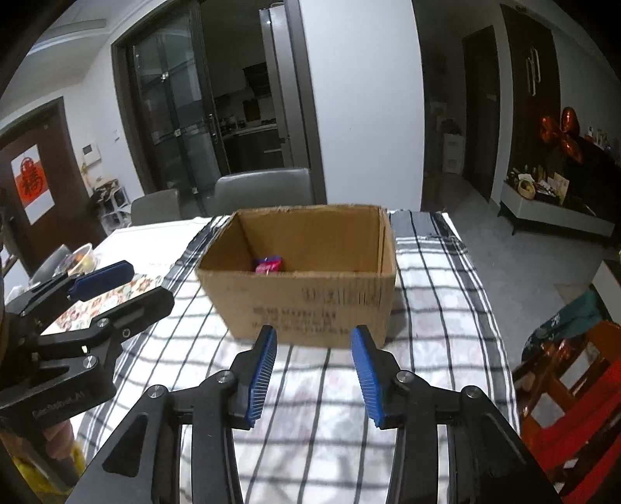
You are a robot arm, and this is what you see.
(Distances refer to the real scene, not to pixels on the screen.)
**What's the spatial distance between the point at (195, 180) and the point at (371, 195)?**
Roughly 135 cm

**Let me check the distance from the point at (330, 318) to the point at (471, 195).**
Roughly 286 cm

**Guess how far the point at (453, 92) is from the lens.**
Roughly 219 cm

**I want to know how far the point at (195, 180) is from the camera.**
Roughly 166 cm

